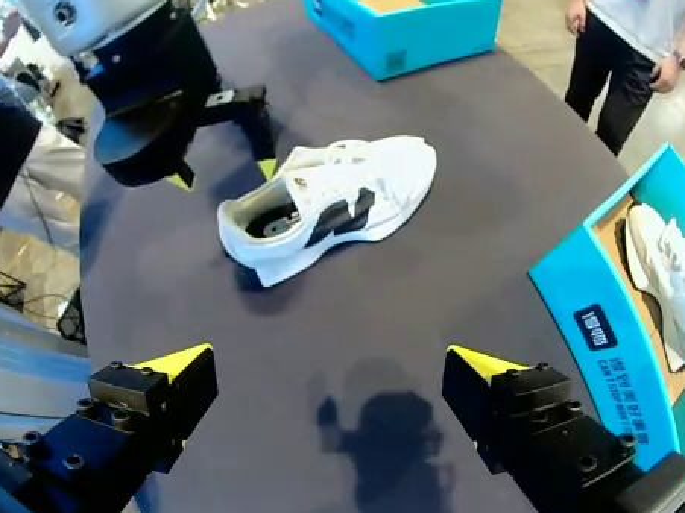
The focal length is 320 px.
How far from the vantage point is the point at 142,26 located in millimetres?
117

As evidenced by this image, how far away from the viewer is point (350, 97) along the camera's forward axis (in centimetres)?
50.7

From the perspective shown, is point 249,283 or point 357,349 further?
point 249,283

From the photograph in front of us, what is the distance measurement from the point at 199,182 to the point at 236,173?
66 mm

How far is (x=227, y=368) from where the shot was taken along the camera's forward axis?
1.201 feet

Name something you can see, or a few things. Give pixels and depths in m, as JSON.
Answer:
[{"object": "shoe", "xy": [333, 204], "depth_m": 0.335}]

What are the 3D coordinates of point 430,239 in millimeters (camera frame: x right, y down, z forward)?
(114, -22, 402)

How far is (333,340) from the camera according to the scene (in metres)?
0.369

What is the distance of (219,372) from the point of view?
36.5 cm

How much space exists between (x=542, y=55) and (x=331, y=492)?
258.6cm

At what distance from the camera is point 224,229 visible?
318mm

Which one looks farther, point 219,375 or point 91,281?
point 91,281

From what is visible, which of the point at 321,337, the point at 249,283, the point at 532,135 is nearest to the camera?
the point at 321,337

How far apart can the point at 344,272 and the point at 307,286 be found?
0.048m

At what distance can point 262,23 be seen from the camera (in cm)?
65.5

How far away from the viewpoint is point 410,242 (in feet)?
1.324

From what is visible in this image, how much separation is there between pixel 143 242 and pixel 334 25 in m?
0.554

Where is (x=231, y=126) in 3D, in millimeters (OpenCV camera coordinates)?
(-197, -230, 511)
